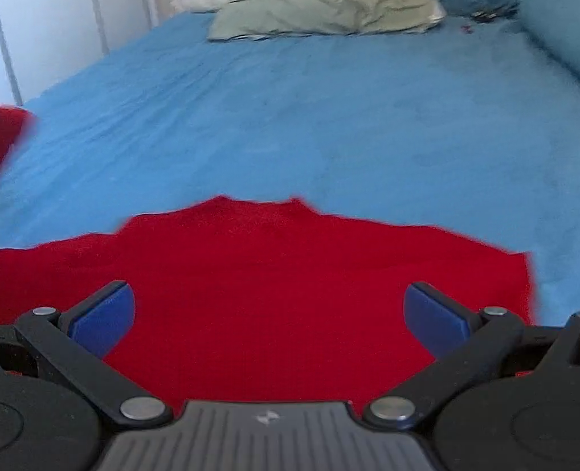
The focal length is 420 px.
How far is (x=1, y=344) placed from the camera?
0.076 meters

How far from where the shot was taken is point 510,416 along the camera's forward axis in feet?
0.182

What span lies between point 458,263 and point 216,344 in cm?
19.6

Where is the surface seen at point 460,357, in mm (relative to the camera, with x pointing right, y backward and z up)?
(33, -74, -24)

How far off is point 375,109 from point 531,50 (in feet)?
1.816

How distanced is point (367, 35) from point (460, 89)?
1.561 feet

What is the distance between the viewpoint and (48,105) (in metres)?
0.776

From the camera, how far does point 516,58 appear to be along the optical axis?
78.6 cm

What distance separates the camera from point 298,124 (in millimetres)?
590

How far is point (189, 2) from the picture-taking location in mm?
1315

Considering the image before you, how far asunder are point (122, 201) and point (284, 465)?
1.454 feet

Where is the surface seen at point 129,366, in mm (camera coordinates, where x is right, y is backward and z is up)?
(-104, -254, -88)

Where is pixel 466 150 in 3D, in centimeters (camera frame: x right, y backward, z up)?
(21.8, -48.0, 10.0)

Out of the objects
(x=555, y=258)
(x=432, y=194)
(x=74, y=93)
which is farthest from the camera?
(x=74, y=93)

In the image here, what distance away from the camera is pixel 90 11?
119.8cm

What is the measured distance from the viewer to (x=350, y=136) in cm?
54.5

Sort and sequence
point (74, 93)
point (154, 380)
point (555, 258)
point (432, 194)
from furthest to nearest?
1. point (74, 93)
2. point (432, 194)
3. point (555, 258)
4. point (154, 380)

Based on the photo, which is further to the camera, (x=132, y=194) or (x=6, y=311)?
(x=132, y=194)

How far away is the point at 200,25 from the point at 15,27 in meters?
0.631

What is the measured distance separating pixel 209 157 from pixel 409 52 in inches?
23.86

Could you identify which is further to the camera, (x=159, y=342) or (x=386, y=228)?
(x=386, y=228)

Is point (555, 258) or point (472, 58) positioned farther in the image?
point (472, 58)

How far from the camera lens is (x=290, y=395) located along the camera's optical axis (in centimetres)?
23.6
